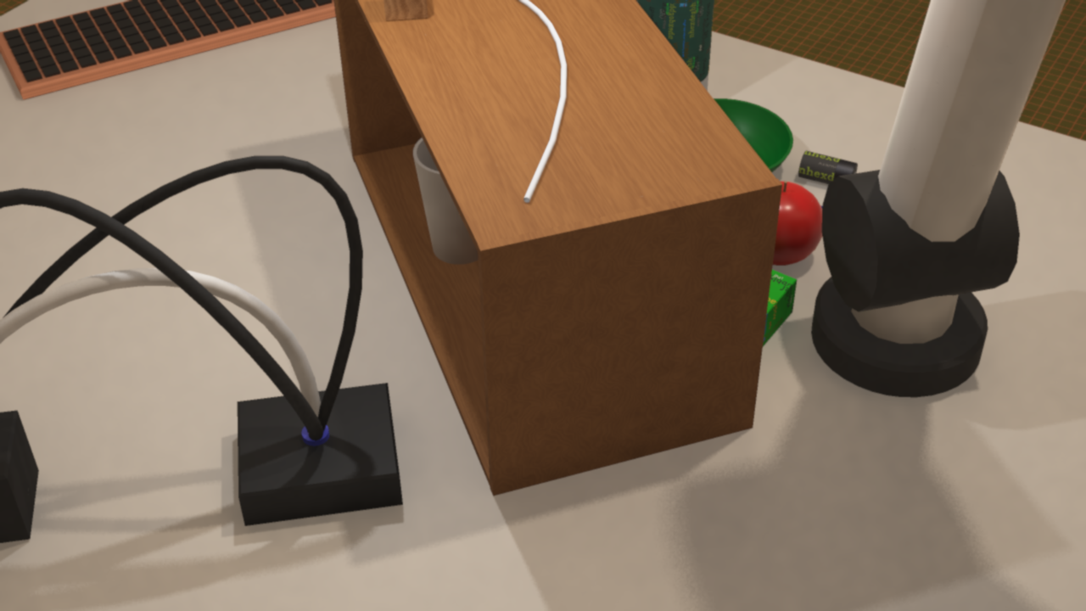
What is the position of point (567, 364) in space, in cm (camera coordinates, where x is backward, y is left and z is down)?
(-101.2, -1.7, 4.1)

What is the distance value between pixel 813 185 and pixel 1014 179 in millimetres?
192

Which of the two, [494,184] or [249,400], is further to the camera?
[249,400]

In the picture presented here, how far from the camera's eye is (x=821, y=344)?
117.1 centimetres

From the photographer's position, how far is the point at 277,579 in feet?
3.339

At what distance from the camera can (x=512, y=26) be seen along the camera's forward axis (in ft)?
3.716

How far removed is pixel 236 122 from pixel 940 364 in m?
0.740

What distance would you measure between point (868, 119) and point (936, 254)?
406 mm

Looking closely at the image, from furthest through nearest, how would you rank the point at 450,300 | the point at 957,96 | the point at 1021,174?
1. the point at 1021,174
2. the point at 450,300
3. the point at 957,96

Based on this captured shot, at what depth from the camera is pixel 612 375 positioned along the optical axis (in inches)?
40.70

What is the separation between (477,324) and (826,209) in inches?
11.93

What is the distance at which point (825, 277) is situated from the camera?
1262 mm

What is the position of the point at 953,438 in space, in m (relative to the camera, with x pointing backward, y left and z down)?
(-1.114, -0.318, 0.103)

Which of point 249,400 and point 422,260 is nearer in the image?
point 249,400

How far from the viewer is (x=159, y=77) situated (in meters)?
1.521

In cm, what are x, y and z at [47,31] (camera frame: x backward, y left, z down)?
(-156.2, 53.9, -29.7)

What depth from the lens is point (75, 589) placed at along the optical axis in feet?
3.323

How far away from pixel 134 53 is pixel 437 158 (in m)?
0.665

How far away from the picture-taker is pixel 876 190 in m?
1.077

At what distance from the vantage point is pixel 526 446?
105.2cm

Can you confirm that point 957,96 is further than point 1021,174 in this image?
No

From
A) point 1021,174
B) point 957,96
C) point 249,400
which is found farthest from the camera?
point 1021,174

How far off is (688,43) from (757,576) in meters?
0.581
